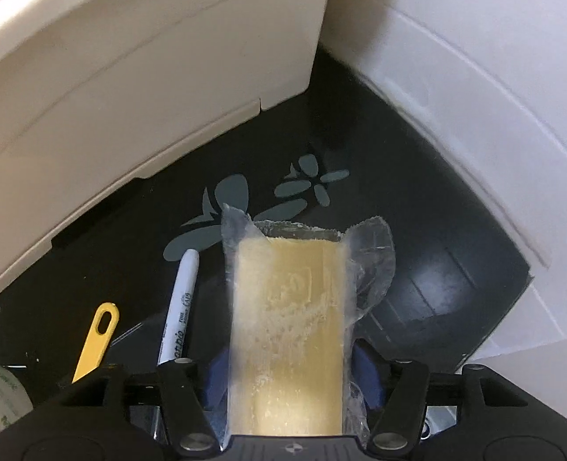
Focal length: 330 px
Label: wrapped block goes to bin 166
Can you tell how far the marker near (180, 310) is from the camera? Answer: Around 15.8 cm
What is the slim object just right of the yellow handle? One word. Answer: Marker
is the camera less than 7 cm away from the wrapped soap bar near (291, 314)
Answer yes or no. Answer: No
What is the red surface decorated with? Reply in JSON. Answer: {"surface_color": "black, not red", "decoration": "grey flower or leaf shapes"}
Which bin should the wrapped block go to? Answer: The wrapped block should go to bin 166.
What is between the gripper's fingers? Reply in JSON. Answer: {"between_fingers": "yellowish block in clear plastic wrap"}
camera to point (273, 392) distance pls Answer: Around 11.0 cm
